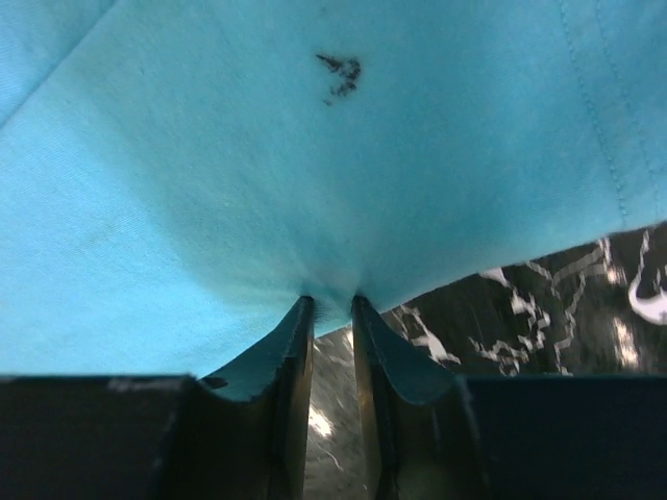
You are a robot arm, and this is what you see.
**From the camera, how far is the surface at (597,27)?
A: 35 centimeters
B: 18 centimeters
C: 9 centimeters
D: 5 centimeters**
C: 9 centimeters

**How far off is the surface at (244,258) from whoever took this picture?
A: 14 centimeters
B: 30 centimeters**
A: 14 centimeters

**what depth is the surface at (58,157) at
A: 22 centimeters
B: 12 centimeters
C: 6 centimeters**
B: 12 centimeters

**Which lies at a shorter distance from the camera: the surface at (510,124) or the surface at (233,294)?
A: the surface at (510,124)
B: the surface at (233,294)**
A: the surface at (510,124)

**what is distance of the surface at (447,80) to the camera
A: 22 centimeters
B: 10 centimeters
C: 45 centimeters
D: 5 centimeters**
B: 10 centimeters

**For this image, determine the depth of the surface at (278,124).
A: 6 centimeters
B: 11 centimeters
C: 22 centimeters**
B: 11 centimeters

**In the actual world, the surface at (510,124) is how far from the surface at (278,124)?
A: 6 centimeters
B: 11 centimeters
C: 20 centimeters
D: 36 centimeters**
A: 6 centimeters

